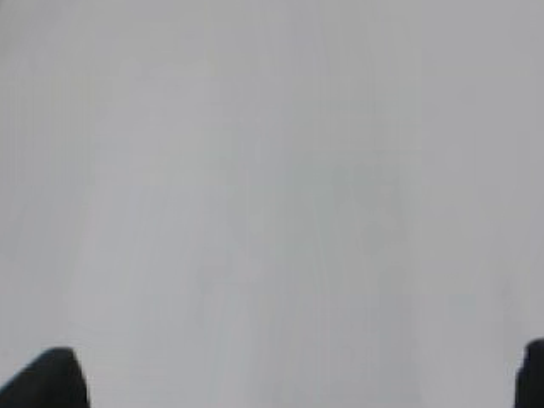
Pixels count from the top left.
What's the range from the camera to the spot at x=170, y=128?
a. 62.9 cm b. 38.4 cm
b
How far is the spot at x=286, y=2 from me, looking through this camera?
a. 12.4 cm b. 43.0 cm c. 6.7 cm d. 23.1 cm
b
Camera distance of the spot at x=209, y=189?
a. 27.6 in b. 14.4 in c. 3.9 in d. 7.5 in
b
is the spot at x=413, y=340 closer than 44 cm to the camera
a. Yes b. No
a
